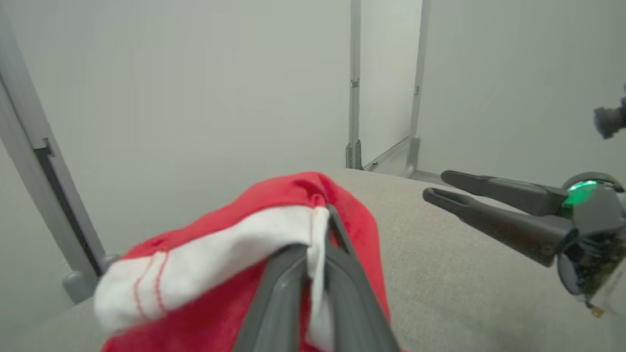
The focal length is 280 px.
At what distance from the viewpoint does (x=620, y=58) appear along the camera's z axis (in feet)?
2.355

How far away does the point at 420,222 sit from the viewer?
0.449 m

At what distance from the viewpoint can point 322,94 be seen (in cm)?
107.8

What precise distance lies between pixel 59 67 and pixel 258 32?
1.571 feet

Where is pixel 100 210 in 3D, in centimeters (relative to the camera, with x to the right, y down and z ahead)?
(-44.1, 7.3, 57.3)

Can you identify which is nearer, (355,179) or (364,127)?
(355,179)

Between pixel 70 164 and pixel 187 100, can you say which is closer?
pixel 70 164

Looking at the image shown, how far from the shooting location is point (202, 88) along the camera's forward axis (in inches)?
27.48

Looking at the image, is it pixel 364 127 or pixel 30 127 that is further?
pixel 364 127

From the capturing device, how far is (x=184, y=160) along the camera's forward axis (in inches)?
27.39

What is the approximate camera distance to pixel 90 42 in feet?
1.674

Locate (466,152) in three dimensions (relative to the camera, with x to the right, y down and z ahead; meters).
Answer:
(0.618, -0.093, 1.099)

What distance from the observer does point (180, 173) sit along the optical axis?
2.281 ft

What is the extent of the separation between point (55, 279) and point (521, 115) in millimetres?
1381

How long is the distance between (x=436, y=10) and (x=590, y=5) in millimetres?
446

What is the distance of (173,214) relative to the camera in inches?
27.60

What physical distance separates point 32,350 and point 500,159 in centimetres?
128.2
